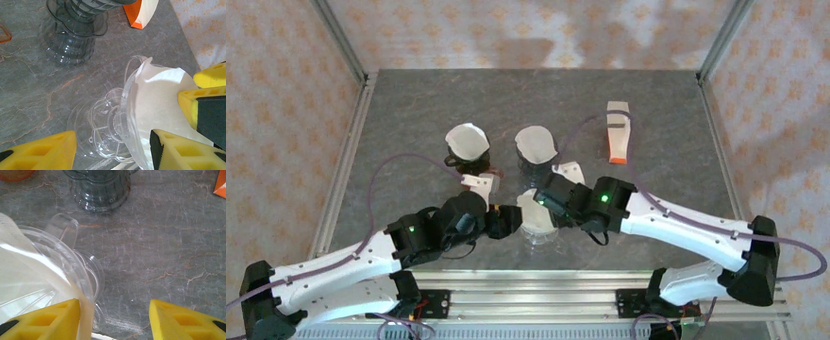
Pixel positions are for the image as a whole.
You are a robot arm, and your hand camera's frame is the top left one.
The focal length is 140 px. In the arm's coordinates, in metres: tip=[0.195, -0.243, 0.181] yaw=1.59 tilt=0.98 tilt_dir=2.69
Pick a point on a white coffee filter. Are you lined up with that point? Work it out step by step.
White coffee filter: at (166, 95)
Going straight down, the gripper lands at: (56, 139)
Gap right in the image: about 0.070 m
Gap up in the image: about 0.042 m
Image right, in the arm's axes = (cos(yaw), sin(yaw)) = (cos(1.59), sin(1.59)) = (-0.019, 1.000)
Image up, in the arm's axes = (-sin(yaw), cos(yaw)) = (-1.000, -0.019)
Move = gap right * image right + gap up * image up = 0.070 * (-0.019, 1.000) + 0.042 * (-1.000, -0.019) = (-0.043, 0.069) m
New position = tip + move = (0.195, -0.243) + (-0.043, 0.069) = (0.152, -0.174) m
Distance to move = sqrt((-0.043)^2 + 0.069^2) = 0.081 m
Lined up (within 0.02 m)? 0.081 >= 0.02, so no
